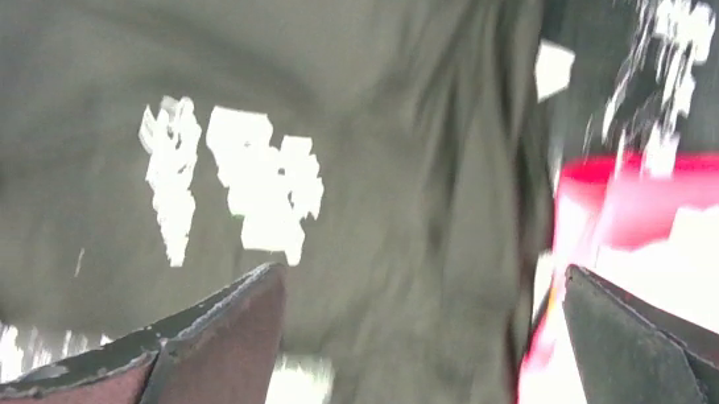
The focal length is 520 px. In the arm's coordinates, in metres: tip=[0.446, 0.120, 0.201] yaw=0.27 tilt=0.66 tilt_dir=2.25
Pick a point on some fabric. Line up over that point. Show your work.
Fabric: at (323, 81)
Where the gripper would land: (515, 161)
Gap right in the image ~ -0.129 m
Gap up in the image ~ 0.049 m
Image right, in the arm's axes = (cos(yaw), sin(yaw)) = (cos(0.27), sin(0.27)) = (0.964, 0.267)
Image up, in the arm's axes = (-sin(yaw), cos(yaw)) = (-0.267, 0.964)
Move = gap right * image right + gap up * image up = -0.129 * (0.964, 0.267) + 0.049 * (-0.267, 0.964) = (-0.137, 0.013) m
Target = tip + move = (0.446, 0.120) + (-0.137, 0.013) = (0.309, 0.133) m
Distance to move = sqrt((-0.137)**2 + 0.013**2) = 0.138 m
Already lined up (within 0.02 m)? 0.138 >= 0.02, so no
